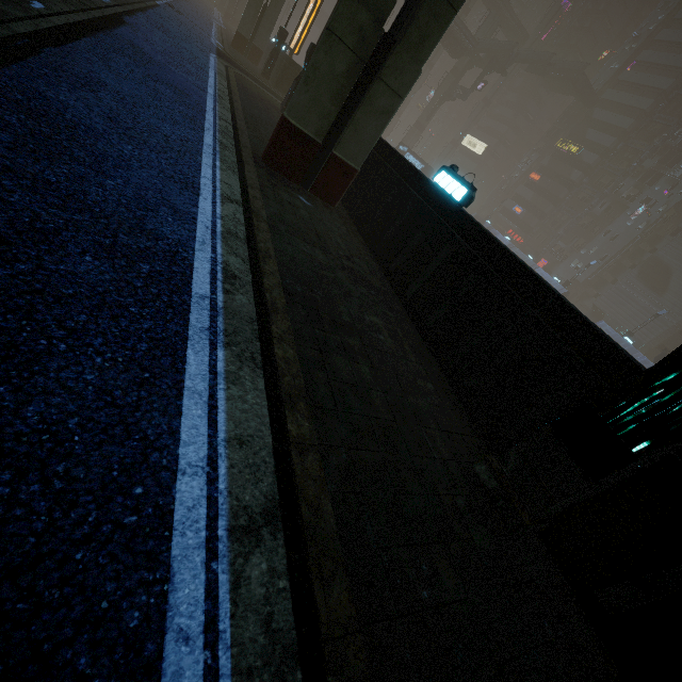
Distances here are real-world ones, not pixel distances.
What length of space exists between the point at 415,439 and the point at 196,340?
2537mm

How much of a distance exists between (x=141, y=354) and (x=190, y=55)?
15.2m

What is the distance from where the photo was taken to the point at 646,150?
2016 inches

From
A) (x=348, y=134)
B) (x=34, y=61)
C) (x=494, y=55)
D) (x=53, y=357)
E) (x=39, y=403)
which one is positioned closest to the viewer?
(x=39, y=403)

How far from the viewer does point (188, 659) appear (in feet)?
5.12

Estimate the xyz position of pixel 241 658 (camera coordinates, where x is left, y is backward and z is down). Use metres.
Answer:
(0.49, -1.67, 1.55)

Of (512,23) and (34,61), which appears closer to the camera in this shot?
(34,61)

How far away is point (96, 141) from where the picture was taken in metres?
4.30

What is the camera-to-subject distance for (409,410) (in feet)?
13.9

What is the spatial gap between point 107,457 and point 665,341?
2496 inches

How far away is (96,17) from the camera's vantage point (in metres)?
8.51

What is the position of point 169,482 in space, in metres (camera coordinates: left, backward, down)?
(1.02, -2.04, 0.84)

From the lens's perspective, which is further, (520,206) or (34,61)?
(520,206)

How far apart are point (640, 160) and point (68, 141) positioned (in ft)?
239

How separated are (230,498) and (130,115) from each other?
20.7 feet

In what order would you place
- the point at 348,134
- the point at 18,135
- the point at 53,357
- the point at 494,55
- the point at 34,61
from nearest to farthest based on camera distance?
the point at 53,357
the point at 18,135
the point at 34,61
the point at 348,134
the point at 494,55

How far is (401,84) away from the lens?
7684 mm

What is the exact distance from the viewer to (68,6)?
773cm

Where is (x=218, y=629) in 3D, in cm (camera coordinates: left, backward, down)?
(61, -170, 144)

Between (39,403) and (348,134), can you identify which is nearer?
(39,403)

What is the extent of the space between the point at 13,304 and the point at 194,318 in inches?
47.4

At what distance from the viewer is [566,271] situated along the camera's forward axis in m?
57.5

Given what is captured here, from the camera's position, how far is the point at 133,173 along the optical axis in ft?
14.1
